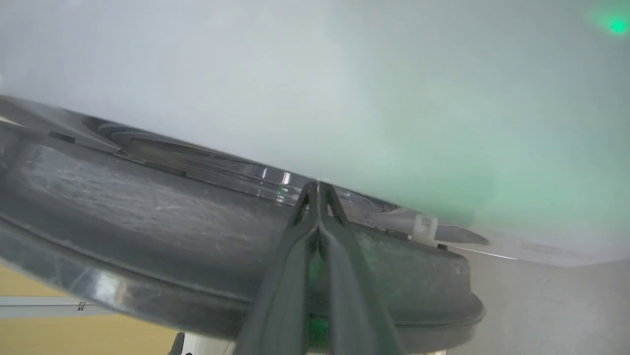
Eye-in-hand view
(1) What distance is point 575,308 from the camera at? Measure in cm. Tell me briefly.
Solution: About 39.4 cm.
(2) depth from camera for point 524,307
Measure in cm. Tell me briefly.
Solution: About 43.9 cm.
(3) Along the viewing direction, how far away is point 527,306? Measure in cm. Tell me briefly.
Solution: Close to 43.7 cm.
